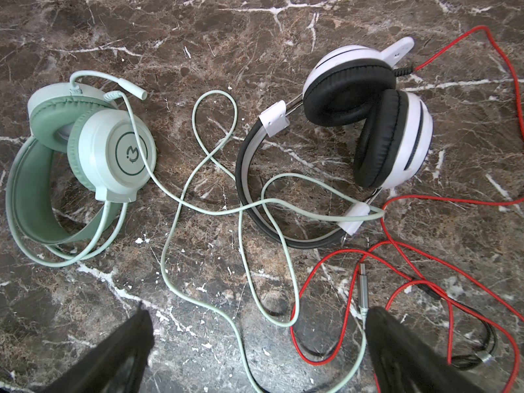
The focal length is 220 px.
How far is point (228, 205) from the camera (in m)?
0.305
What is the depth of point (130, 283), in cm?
29.9
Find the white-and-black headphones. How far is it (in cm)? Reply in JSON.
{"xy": [349, 93], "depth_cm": 23.7}
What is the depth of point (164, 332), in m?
0.280
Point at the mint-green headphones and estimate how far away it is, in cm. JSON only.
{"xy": [78, 124], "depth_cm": 24.3}
